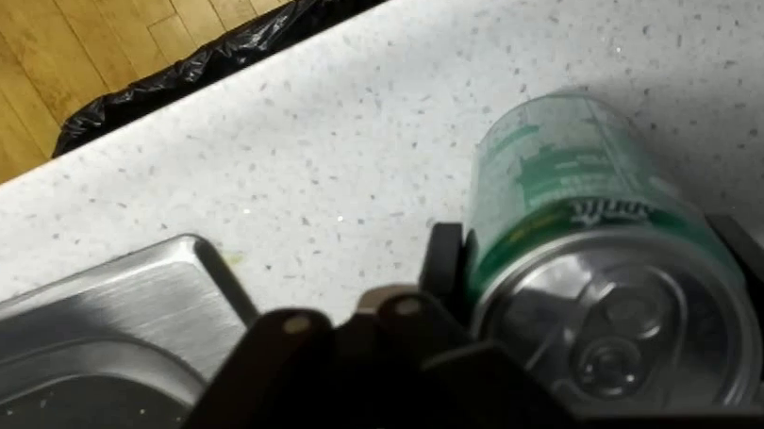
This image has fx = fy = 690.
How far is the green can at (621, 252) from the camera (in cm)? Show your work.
Real size ≈ 4.9 cm
Opposite edges: (468, 252), (730, 252)
Size in the image = 730 - 468 = 262 px
Depth = focal length · real size / size in the image = 690 · 4.9 / 262 = 12.9 cm
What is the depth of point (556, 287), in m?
0.125
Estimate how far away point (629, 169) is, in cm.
14.5
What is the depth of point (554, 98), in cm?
20.7
